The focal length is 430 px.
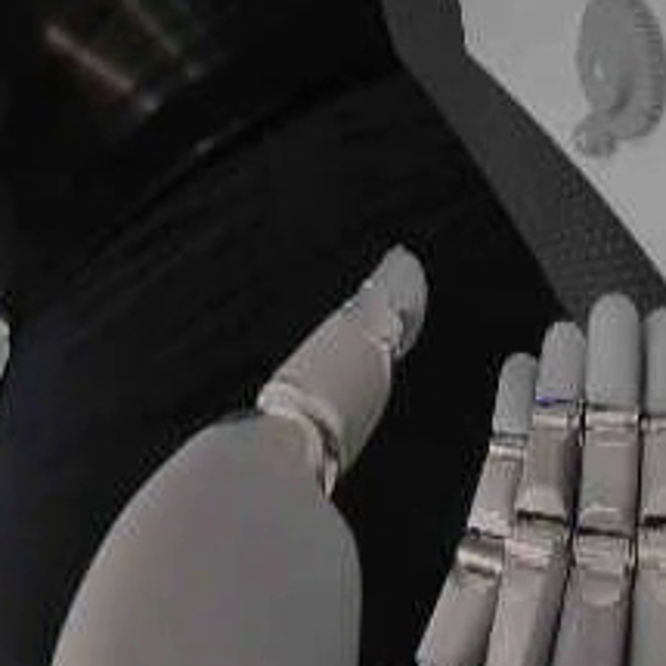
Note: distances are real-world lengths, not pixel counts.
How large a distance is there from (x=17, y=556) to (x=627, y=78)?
5.650 ft

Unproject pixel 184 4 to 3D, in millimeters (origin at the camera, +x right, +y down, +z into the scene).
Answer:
(-499, -874, 1251)

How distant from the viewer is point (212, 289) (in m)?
1.433

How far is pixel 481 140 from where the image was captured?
49.2cm

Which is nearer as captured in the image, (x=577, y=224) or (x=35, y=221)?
(x=577, y=224)

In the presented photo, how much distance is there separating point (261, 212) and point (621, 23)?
1484 mm

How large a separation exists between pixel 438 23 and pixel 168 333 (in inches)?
46.22

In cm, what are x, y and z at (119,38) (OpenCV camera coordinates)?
(-71.2, -79.8, 124.1)

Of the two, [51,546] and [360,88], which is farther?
[360,88]

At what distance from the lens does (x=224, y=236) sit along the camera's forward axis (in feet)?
5.119

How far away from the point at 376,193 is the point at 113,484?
112.1 cm

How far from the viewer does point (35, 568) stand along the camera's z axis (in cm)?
111.4

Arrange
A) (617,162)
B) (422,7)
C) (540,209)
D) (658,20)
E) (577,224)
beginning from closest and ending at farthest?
(658,20), (617,162), (577,224), (540,209), (422,7)

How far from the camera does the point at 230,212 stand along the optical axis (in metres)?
1.627

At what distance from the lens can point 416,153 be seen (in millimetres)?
1497

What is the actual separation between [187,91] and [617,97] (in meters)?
1.636

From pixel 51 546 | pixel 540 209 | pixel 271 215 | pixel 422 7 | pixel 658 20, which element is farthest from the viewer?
pixel 271 215

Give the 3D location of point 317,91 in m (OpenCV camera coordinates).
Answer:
(-0.081, -0.817, 1.727)

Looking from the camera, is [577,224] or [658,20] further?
[577,224]

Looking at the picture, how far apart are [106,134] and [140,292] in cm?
50.8

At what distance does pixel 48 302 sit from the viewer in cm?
181.8

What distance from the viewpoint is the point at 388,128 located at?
1.613 metres

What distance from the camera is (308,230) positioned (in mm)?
1438
